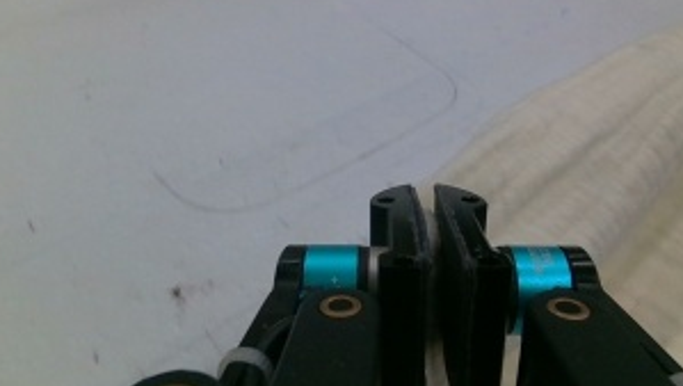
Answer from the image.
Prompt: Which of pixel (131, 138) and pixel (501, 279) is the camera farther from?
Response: Pixel (131, 138).

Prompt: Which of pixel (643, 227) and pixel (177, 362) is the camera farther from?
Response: Pixel (643, 227).

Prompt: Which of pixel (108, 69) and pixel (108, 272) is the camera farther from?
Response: Pixel (108, 69).

